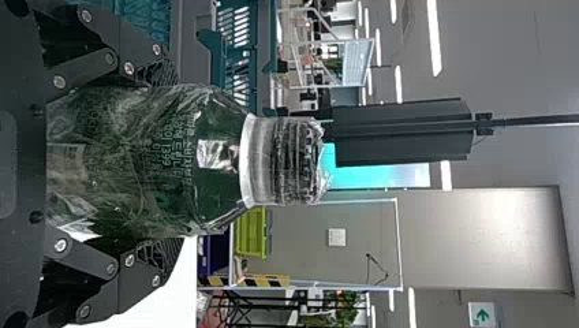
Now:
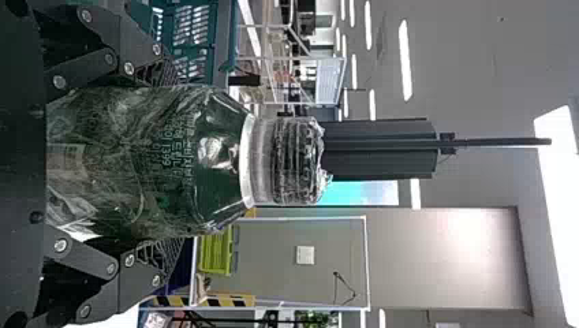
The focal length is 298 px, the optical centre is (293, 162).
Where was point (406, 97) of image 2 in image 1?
[435, 73]
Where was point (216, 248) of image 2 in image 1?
[251, 231]
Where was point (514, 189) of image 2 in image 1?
[555, 167]
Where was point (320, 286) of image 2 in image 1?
[352, 267]
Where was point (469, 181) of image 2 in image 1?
[504, 159]
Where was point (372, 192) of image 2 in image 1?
[402, 174]
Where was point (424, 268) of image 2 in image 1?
[457, 249]
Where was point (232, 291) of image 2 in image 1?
[268, 272]
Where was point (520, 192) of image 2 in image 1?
[563, 169]
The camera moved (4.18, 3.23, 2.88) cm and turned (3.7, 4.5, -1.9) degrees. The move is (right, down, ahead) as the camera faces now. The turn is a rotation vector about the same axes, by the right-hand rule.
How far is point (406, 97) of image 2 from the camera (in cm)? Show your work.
Match in image 1: (435, 73)
Lens distortion: small
Corrected for the turn = (435, 73) rotated by (-3.7, -4.5, 1.9) degrees = (408, 100)
Disparity in y = 100 - 97 = 3 px, too small to triangulate
Estimated depth ≈ 443.4 cm
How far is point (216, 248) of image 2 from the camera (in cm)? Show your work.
Match in image 1: (251, 231)
Lens distortion: small
Corrected for the turn = (251, 231) rotated by (-3.7, -4.5, 1.9) degrees = (223, 251)
Disparity in x = 223 - 216 = 7 px, too small to triangulate
Estimated depth ≈ 189.9 cm
